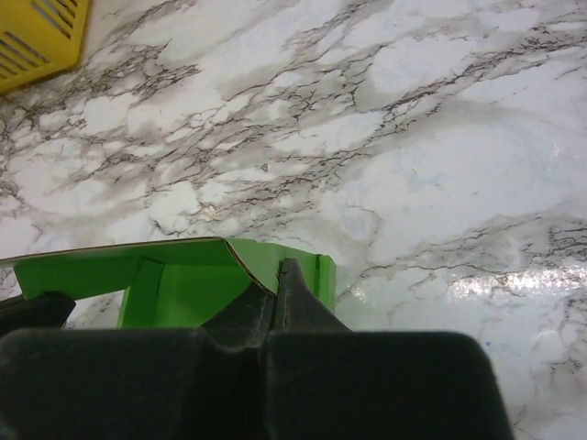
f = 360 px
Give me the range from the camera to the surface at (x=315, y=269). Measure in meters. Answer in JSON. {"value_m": 0.194}
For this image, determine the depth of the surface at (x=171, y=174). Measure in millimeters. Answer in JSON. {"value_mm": 276}
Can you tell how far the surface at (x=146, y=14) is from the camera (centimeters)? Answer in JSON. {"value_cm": 35.0}
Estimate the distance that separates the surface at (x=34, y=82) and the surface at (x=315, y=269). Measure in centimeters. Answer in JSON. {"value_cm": 38.3}
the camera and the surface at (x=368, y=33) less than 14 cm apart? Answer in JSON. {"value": false}
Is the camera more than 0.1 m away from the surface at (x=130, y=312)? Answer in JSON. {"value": true}
